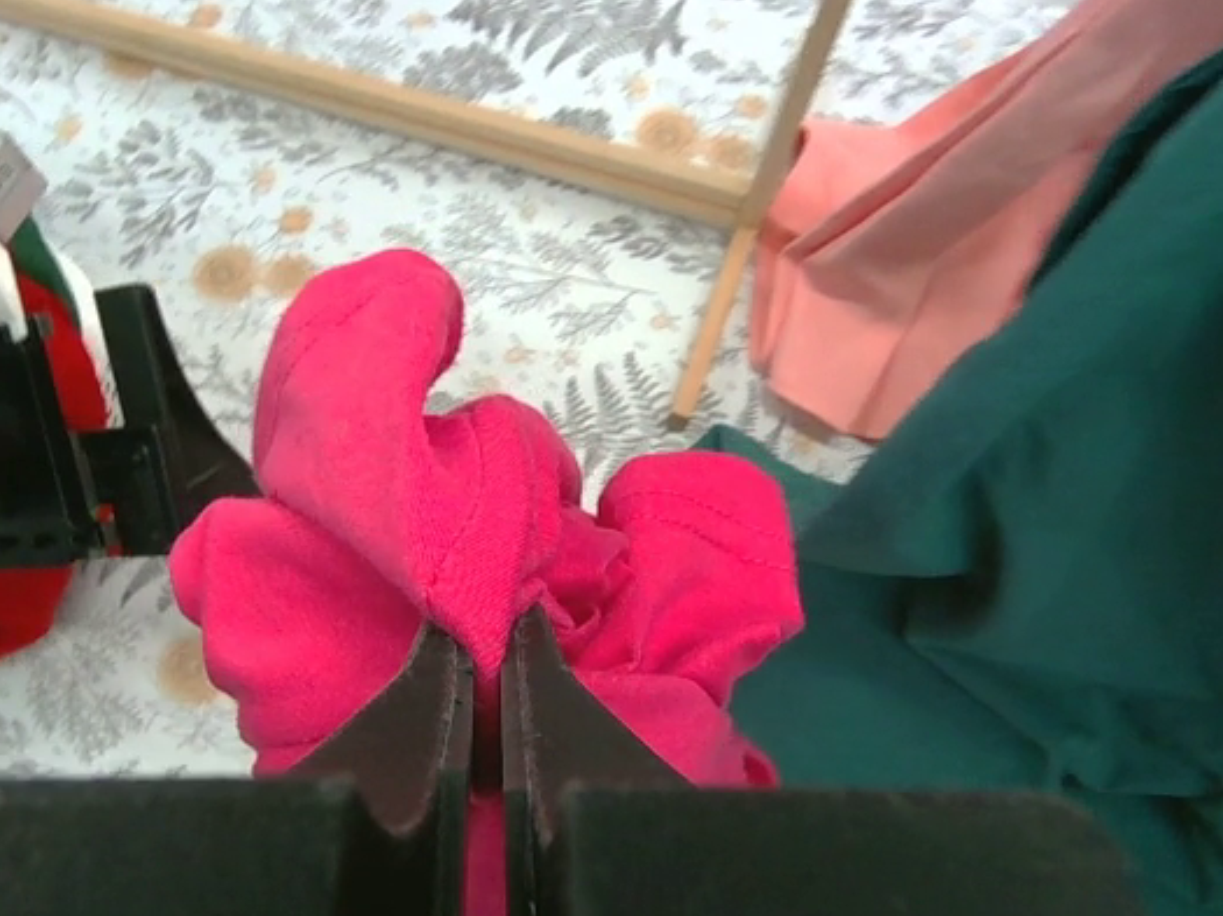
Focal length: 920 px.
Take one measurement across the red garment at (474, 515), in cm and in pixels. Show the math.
Actual span ≈ 11.2 cm
Edge pixels: (207, 509), (789, 524)
Apparent span = √((789 − 207)² + (524 − 509)²) = 582 px
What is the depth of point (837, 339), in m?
0.503
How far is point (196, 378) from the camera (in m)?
0.544
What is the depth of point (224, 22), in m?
0.611
